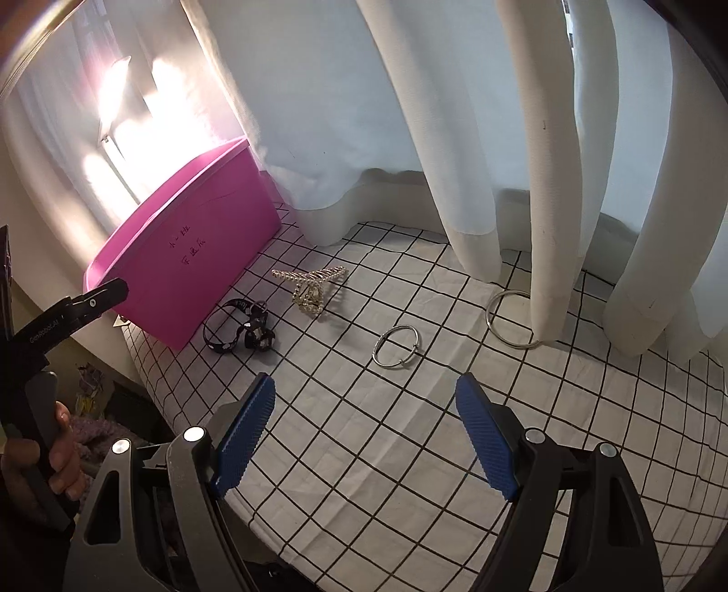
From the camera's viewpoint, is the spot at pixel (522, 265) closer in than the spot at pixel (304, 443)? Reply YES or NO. NO
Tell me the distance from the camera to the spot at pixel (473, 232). I'd estimate 0.259 meters.
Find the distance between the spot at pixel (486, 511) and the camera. It's about 0.174 meters away.
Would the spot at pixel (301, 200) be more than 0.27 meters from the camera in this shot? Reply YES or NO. YES
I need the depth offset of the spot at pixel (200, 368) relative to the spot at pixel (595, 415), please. I'd say 0.166 meters.
